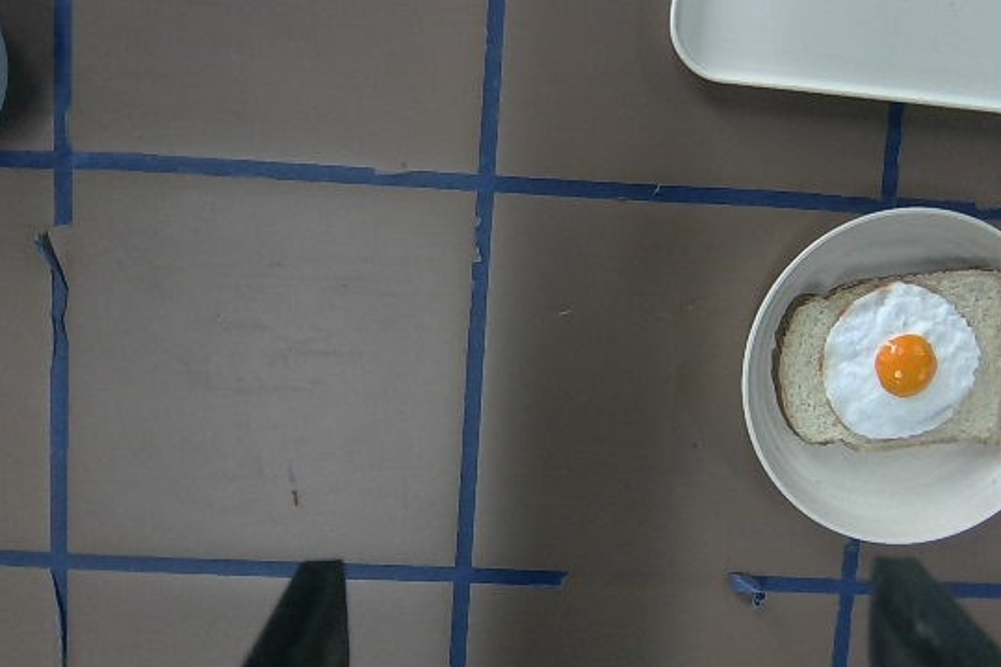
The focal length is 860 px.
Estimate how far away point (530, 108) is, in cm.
50.0
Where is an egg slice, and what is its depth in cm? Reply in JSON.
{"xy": [903, 352], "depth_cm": 49.3}
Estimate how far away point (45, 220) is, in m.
0.492
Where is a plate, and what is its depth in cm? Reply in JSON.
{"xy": [920, 493], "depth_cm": 52.7}
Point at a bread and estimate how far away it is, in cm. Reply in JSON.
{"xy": [972, 288], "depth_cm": 50.4}
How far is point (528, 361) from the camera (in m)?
0.515
